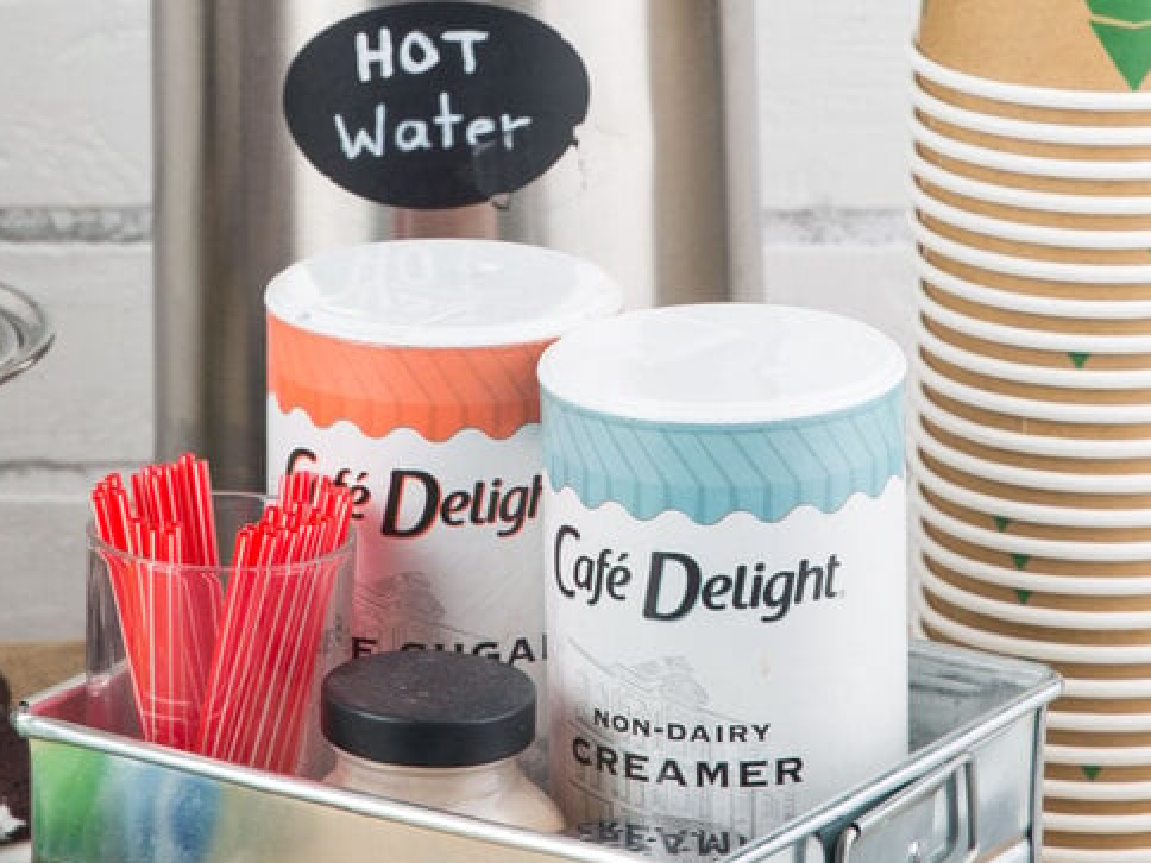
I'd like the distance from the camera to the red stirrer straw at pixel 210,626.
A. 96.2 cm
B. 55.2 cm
A
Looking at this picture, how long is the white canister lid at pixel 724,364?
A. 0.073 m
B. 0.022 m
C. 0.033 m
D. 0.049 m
A
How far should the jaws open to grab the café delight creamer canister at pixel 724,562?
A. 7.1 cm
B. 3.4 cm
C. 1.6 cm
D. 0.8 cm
A
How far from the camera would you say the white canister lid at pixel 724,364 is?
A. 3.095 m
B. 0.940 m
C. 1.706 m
B
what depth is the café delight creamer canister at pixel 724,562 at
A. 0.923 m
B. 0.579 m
A
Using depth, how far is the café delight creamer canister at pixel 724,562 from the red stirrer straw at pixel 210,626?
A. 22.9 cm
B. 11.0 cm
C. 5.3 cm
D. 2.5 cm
B
